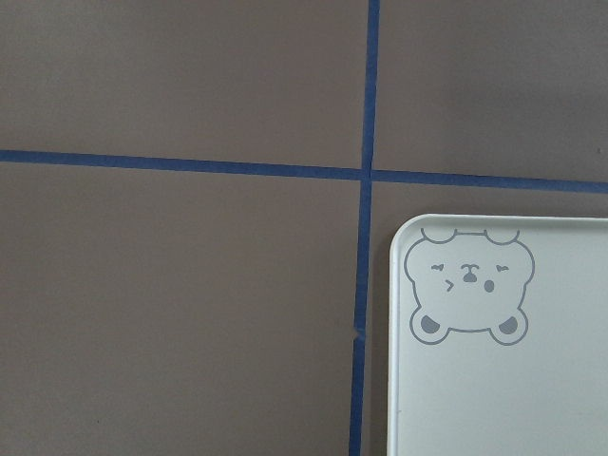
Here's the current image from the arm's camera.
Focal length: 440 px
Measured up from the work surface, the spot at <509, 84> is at 0.00 metres.
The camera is 0.38 metres above the work surface.
